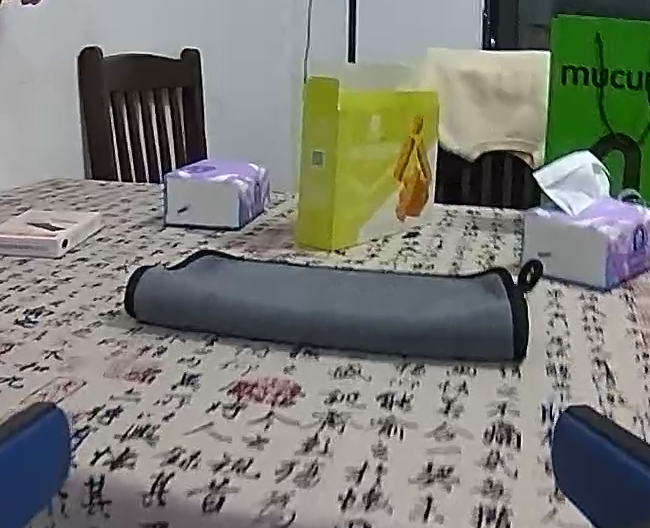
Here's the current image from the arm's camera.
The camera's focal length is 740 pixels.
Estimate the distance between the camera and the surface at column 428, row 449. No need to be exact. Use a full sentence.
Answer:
Seen from the camera, the surface at column 428, row 449 lies at a depth of 386mm.
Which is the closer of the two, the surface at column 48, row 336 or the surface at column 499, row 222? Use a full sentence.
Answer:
Looking at the surface at column 48, row 336 and the surface at column 499, row 222, what sits nearer the lens is the surface at column 48, row 336.
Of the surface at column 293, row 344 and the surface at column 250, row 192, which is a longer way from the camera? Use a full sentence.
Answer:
Looking at the surface at column 293, row 344 and the surface at column 250, row 192, the one further back is the surface at column 250, row 192.
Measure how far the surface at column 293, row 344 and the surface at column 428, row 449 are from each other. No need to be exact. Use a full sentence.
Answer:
The direct distance between the surface at column 293, row 344 and the surface at column 428, row 449 works out to 165mm.
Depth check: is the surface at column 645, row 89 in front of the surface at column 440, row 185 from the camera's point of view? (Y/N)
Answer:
Y
